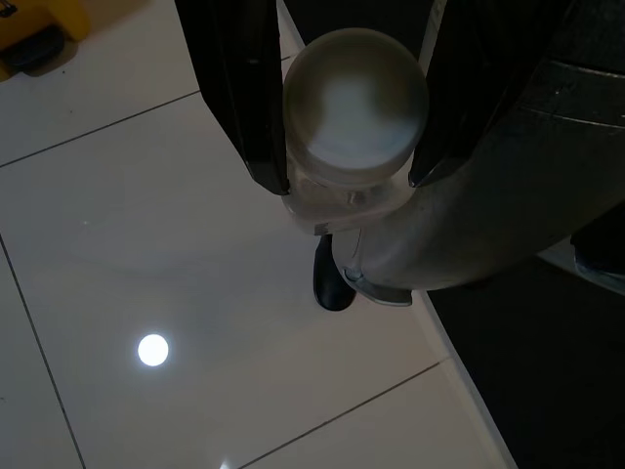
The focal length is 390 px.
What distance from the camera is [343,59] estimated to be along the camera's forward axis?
8.7 cm

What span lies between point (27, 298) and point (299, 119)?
0.65m

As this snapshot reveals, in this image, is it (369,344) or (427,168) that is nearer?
(427,168)

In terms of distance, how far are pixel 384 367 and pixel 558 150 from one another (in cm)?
52.9

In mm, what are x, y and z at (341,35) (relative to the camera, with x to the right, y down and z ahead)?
(6, -46, 87)

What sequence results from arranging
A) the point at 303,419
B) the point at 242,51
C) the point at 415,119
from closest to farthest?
the point at 242,51 < the point at 415,119 < the point at 303,419

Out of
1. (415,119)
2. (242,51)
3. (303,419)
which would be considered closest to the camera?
(242,51)

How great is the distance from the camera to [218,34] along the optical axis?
0.209 feet

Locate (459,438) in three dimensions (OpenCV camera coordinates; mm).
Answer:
(224, 302, 592)

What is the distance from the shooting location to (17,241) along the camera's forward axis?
1.905 feet

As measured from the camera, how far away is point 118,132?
2.018 ft

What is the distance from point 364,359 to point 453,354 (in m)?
0.14

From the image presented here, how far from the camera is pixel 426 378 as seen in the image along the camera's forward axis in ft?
1.95

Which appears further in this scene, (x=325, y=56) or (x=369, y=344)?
(x=369, y=344)

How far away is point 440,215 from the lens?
135mm

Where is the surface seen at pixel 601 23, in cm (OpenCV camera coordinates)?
(5.9, -4.5, 8.0)

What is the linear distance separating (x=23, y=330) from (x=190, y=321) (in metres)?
0.24

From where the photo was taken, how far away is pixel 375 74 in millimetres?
87

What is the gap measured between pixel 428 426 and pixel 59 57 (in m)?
0.82

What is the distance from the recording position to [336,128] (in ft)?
0.30

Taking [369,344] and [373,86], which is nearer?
[373,86]

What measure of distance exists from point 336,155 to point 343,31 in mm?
28

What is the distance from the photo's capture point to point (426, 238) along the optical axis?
5.89 inches
